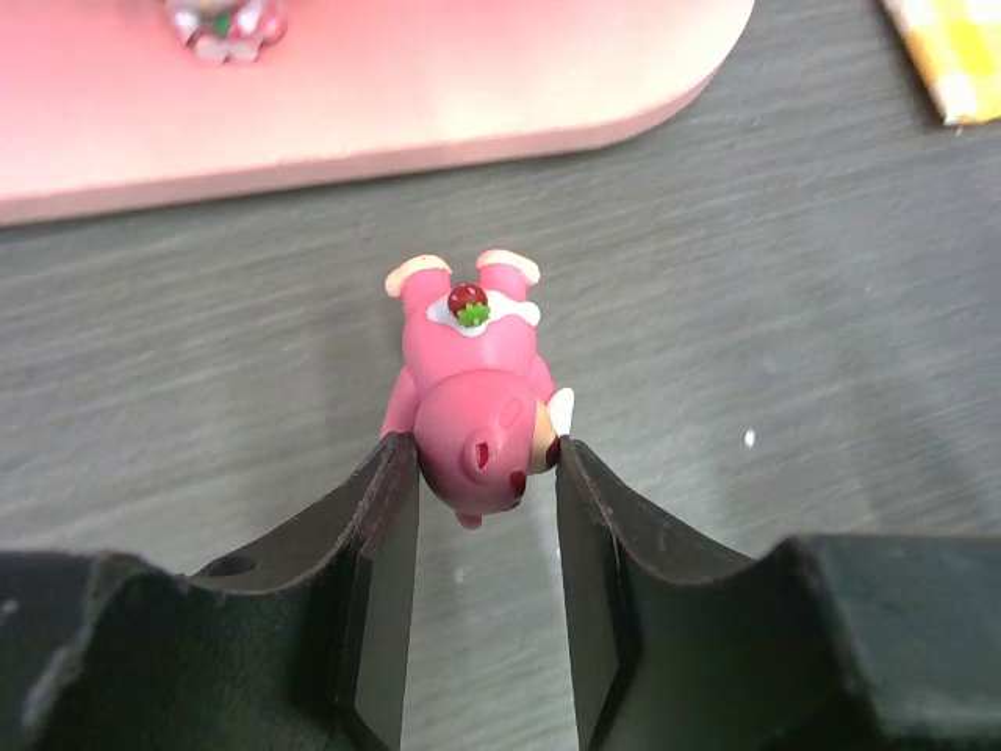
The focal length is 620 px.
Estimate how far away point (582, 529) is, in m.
0.105
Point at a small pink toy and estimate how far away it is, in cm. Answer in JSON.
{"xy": [477, 399], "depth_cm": 13.4}
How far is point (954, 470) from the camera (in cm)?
22.7
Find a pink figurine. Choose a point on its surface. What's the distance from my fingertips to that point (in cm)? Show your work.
Where the fingertips would meet: pixel (487, 454), depth: about 14.9 cm
Pink figurine: pixel (224, 30), depth: about 18.2 cm
Forward = object depth - fingertip depth = 18.2 - 14.9 = 3.3 cm
Right of the fingertips: about -8.0 cm
Down from the fingertips: about -12.3 cm
Total distance = sqrt(forward^2 + right^2 + down^2) = sqrt(3.3^2 + (-8.0)^2 + (-12.3)^2) = 15.0 cm
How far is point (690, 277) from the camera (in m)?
0.233
